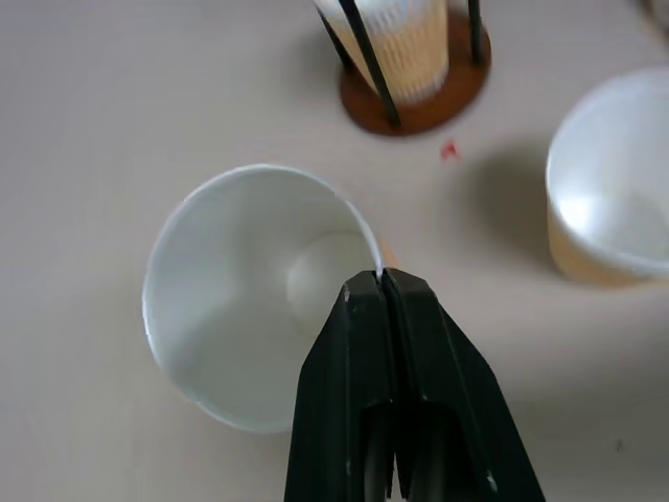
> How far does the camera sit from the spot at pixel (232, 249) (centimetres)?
Estimated at 15.1 cm.
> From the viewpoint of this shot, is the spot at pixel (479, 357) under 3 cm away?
No.
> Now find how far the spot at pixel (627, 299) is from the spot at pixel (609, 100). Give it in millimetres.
Close to 106 mm.
